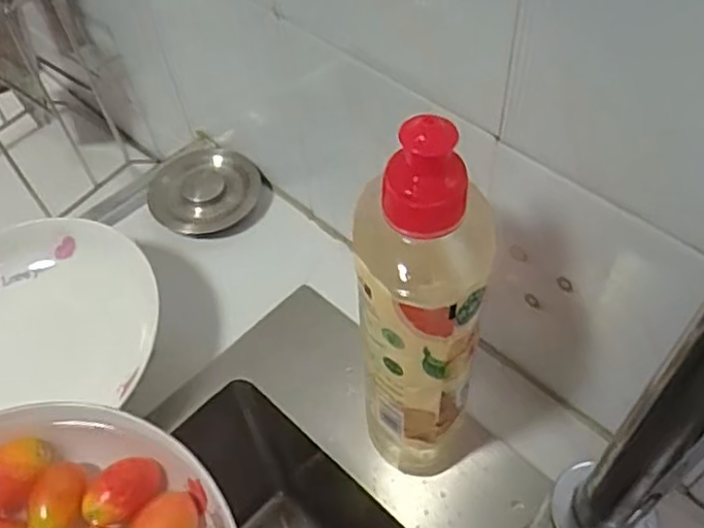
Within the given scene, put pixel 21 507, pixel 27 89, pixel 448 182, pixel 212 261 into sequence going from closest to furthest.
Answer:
pixel 448 182 → pixel 21 507 → pixel 212 261 → pixel 27 89

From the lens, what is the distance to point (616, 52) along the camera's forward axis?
0.304 metres

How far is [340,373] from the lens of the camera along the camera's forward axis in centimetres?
42.9

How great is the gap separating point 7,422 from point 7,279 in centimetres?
19.5

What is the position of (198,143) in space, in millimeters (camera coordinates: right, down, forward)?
(-124, -97, 553)

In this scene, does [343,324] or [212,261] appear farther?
[212,261]

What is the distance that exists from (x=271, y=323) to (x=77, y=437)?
178 mm

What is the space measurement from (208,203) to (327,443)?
0.666 ft

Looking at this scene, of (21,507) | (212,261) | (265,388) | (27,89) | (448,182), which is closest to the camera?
(448,182)

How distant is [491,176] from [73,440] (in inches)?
8.70

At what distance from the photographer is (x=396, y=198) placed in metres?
0.246

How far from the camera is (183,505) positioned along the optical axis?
28.3 centimetres

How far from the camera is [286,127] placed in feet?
1.710

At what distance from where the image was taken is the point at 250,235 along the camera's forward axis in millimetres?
510

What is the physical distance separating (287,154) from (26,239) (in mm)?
196

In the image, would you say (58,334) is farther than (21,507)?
Yes

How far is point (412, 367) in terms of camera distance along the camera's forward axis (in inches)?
11.37

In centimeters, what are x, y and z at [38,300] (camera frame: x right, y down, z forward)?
(-21.5, 2.5, 46.9)

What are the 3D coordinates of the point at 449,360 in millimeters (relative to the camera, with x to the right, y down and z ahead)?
(41, 40, 284)

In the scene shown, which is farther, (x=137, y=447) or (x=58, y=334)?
(x=58, y=334)

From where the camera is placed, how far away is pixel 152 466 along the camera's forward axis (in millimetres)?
294

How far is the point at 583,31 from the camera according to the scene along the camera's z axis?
0.947 ft

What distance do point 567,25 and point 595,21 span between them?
0.046ft
